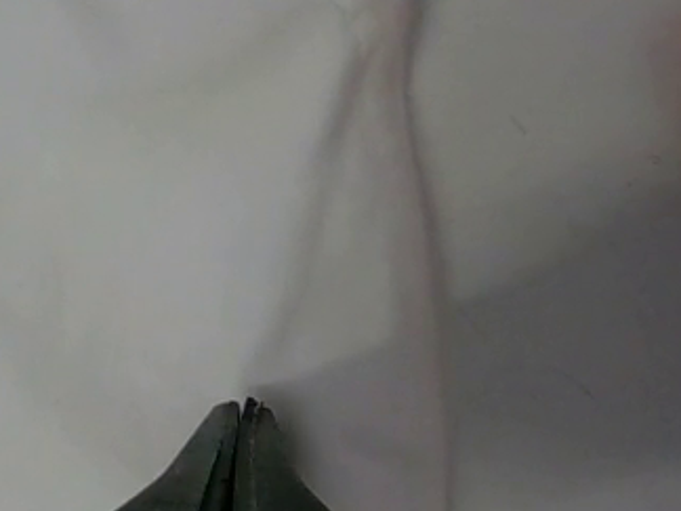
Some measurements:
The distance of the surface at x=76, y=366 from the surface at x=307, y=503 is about 0.09 m.
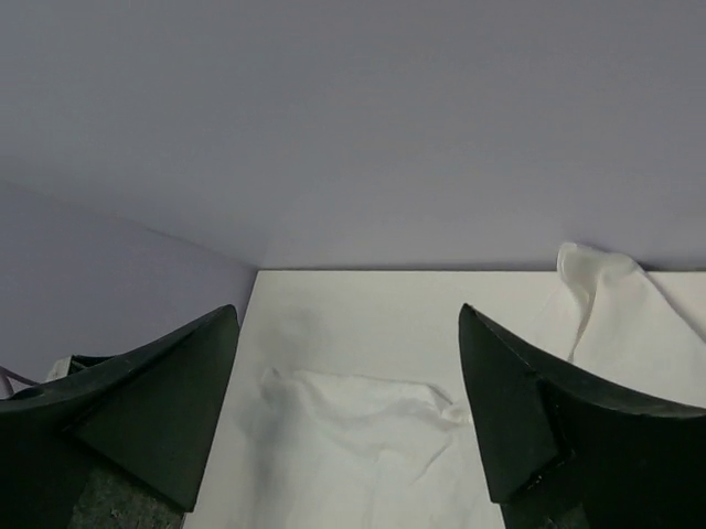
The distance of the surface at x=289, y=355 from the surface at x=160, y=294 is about 0.30 m.
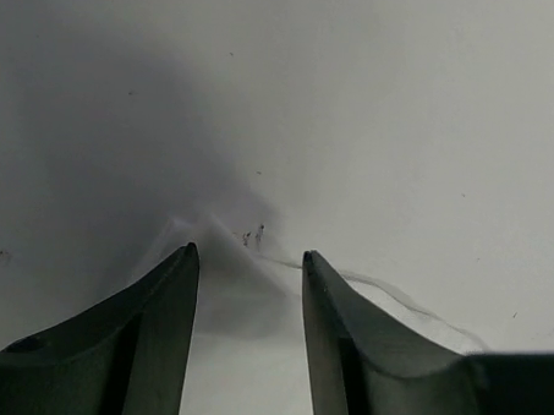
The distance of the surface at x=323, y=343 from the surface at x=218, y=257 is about 0.08 m.
